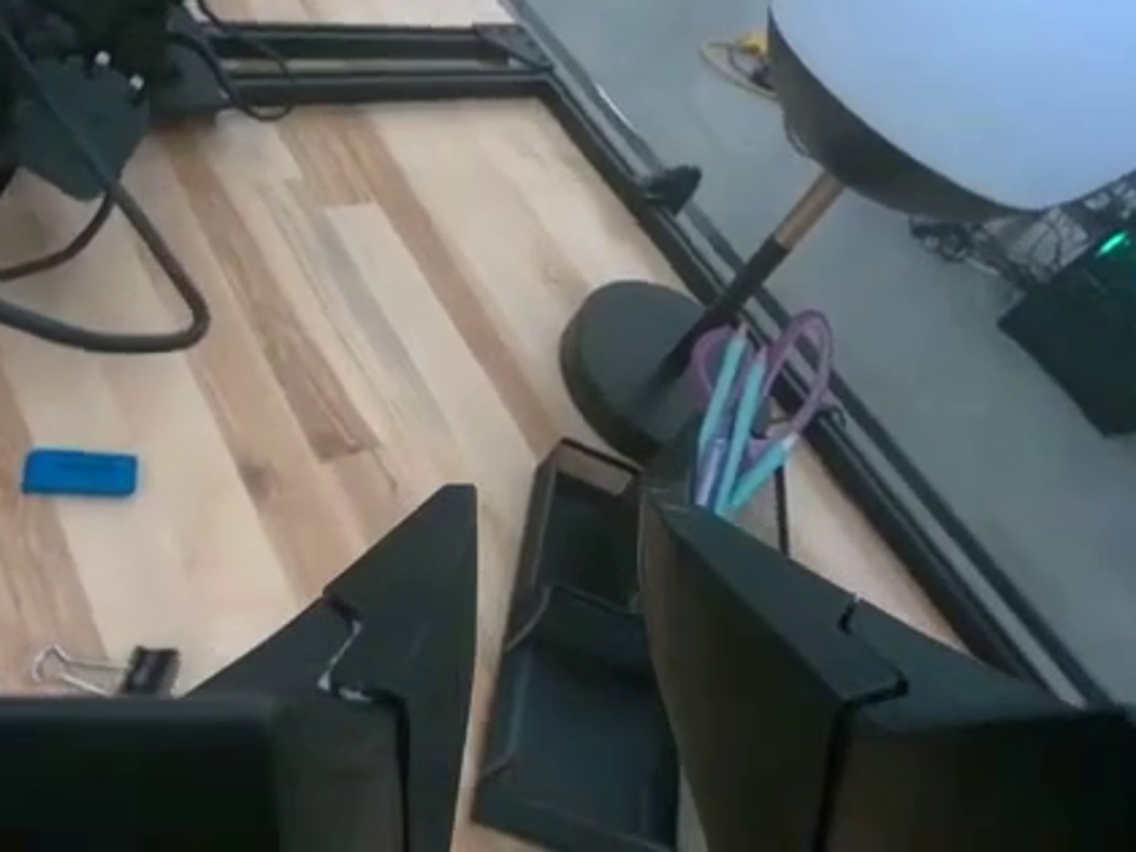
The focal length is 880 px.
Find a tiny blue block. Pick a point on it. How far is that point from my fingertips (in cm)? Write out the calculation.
Where the fingertips would meet: pixel (563, 522), depth ~ 10.9 cm
Tiny blue block: pixel (61, 473), depth ~ 41.4 cm
Forward = object depth - fingertip depth = 41.4 - 10.9 = 30.5 cm
Right of the fingertips ~ -20.8 cm
Down from the fingertips ~ 2.9 cm
Distance = sqrt(forward**2 + right**2 + down**2) = sqrt(30.5**2 + (-20.8)**2 + 2.9**2) = 37.0 cm
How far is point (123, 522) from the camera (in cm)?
41.7
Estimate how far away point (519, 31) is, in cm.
82.1
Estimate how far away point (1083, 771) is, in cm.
3.9
